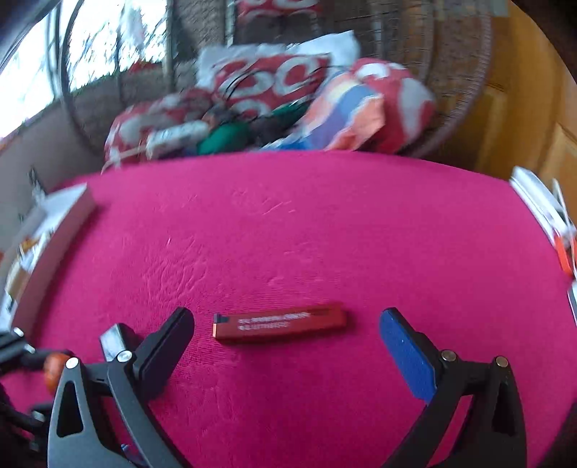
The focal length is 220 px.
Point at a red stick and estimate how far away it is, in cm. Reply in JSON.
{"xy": [280, 321], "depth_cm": 12.3}
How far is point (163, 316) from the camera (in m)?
0.15
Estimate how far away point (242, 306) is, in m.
0.15
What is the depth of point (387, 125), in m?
0.24
